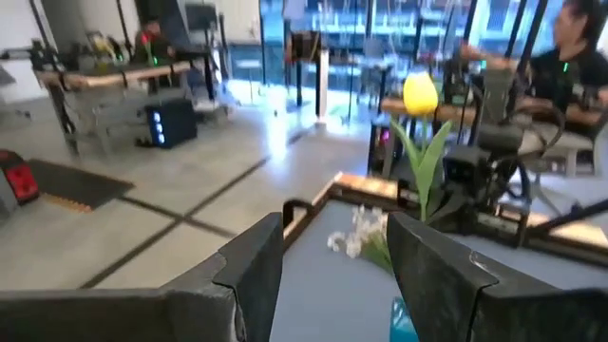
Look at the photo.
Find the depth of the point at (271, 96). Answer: 5.12 metres.
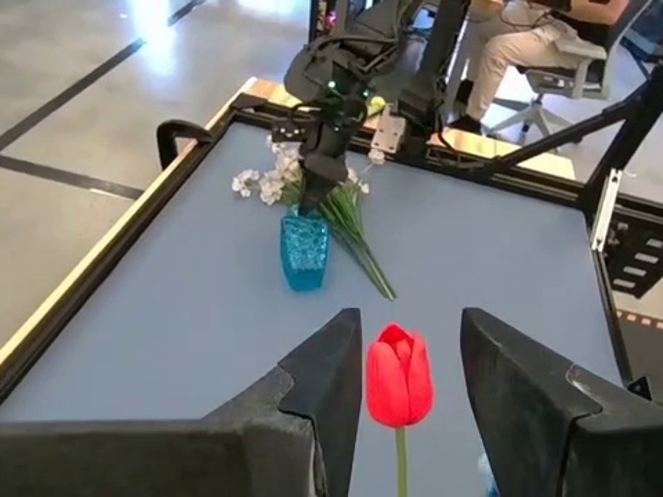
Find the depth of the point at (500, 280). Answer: 0.70 metres.
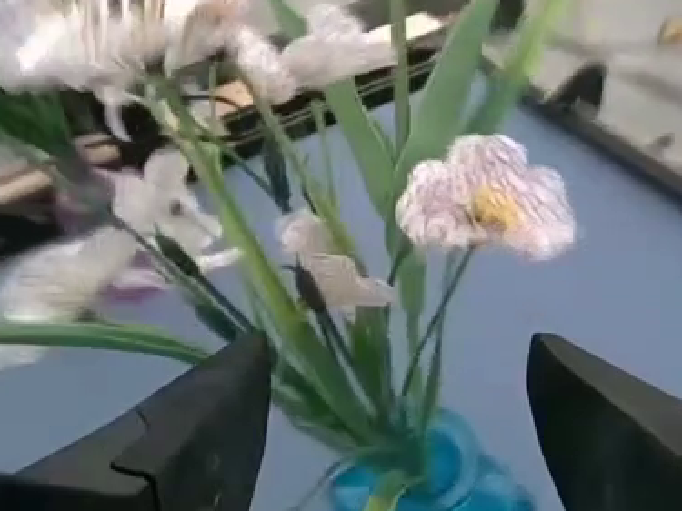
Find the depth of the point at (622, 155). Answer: 0.52 metres.
